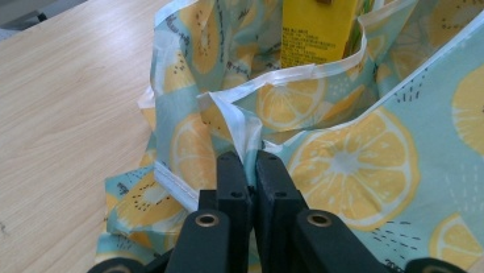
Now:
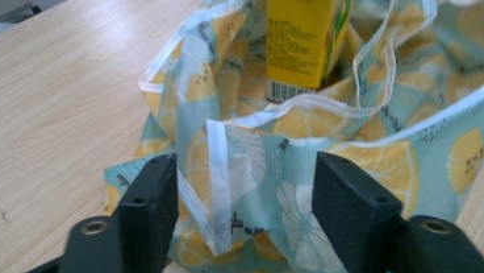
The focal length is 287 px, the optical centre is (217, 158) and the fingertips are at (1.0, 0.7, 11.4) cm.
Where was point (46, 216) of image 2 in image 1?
[48, 230]
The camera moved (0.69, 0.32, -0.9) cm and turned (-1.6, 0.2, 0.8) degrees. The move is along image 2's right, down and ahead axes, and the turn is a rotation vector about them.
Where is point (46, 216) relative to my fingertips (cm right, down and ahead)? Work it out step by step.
Same point in image 1: (48, 230)
Lens distortion: small
With the camera's turn undone = (48, 230) rotated by (1.6, -0.2, -0.8) degrees = (49, 224)
Shift in y = 224 − 216 = 8 px, too small to triangulate
Depth ≈ 20.0 cm
Right of the camera = (x − centre x) × depth / focal length = (46 − 217) × 20.0 / 287 = -11.9 cm
Down from the camera = (y − centre y) × depth / focal length = (216 − 158) × 20.0 / 287 = 4.0 cm
From the fingertips = (right, down, depth) − fingertips = (-11.9, 4.0, 20.0) − (1.0, 0.7, 11.4) = (-12.9, 3.3, 8.6) cm
Would the fingertips close on that exact spot? no
